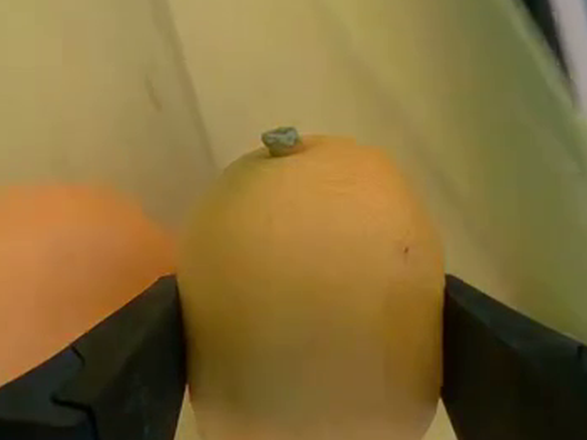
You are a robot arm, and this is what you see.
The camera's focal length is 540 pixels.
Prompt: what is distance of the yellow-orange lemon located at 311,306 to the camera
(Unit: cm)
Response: around 8.4 centimetres

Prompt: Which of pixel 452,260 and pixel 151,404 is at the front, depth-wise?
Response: pixel 151,404

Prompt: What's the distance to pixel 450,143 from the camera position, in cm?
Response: around 18.4 centimetres

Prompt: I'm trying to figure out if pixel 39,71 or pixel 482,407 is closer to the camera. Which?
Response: pixel 482,407

